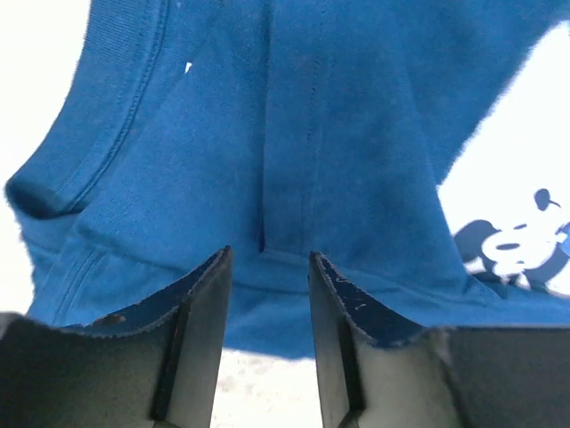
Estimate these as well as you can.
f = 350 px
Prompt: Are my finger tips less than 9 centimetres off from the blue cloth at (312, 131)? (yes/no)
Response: yes

